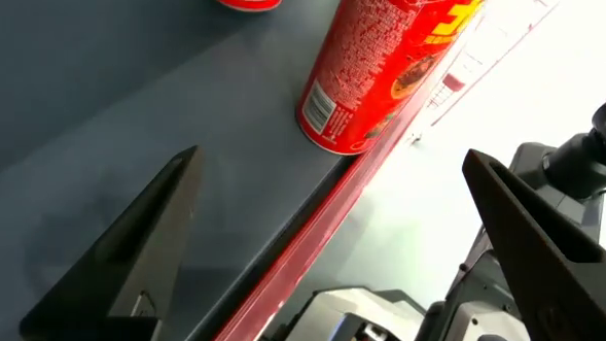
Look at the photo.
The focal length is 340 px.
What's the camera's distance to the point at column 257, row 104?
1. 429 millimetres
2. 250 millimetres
2.
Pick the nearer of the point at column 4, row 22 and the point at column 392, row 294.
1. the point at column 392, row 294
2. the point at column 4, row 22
2.
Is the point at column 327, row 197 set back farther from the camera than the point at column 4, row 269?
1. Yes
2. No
1.
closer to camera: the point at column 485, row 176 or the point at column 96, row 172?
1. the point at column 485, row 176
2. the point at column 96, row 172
1.
